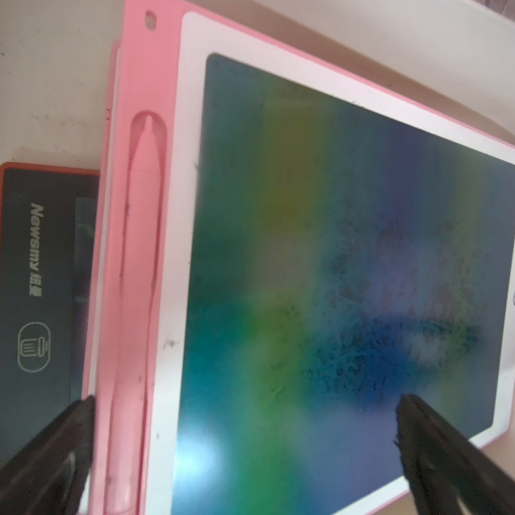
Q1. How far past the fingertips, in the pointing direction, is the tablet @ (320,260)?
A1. around 2.0 inches

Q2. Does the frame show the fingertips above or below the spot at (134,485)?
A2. above

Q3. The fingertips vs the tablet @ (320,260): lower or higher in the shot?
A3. lower

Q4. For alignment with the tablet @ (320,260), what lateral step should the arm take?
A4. 1.2 inches right

